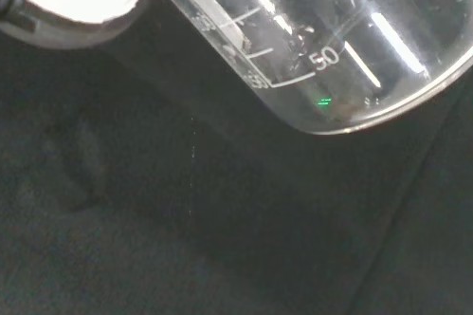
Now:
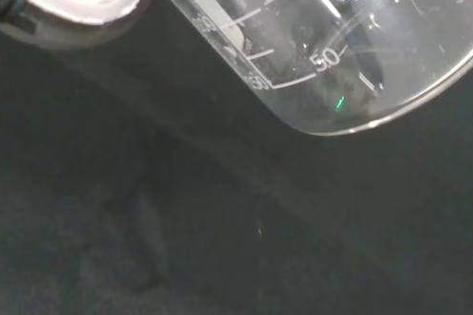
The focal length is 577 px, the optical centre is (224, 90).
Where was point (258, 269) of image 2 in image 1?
[188, 191]
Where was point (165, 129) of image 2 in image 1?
[109, 57]
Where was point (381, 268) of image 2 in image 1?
[294, 190]
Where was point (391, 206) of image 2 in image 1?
[309, 137]
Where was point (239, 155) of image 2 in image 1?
[179, 86]
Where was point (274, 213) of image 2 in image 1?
[207, 140]
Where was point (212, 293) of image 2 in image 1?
[145, 212]
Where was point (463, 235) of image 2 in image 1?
[364, 163]
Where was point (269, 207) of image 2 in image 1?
[203, 135]
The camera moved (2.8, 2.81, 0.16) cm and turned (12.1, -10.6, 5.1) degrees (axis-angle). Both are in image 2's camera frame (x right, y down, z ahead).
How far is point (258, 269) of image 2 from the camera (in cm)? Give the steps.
Match in image 1: (188, 191)
Lens distortion: small
Corrected for the turn = (188, 191) rotated by (-12.1, 10.6, -5.1) degrees = (312, 323)
Parallax in x = 312 − 258 = 54 px
Pixels from centre = 312 − 224 = 88 px
Depth = (focal length × move right − pixels from centre × move ahead) ÷ parallax = (577 × 2.8 − 88 × 0.16) ÷ 54 = (1615.6 − 14.08) ÷ 54 = 1601.52 ÷ 54 = 29.7 cm
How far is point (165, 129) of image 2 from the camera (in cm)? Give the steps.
Match in image 1: (109, 57)
Lens distortion: small
Corrected for the turn = (109, 57) rotated by (-12.1, 10.6, -5.1) degrees = (220, 185)
Parallax in y = 185 − 129 = 56 px
Pixels from centre = 185 − 90 = 95 px
Depth = (focal length × move down − pixels from centre × move ahead) ÷ parallax = (577 × 2.81 − 95 × 0.16) ÷ 56 = (1621.37 − 15.2) ÷ 56 = 1606.17 ÷ 56 = 28.7 cm
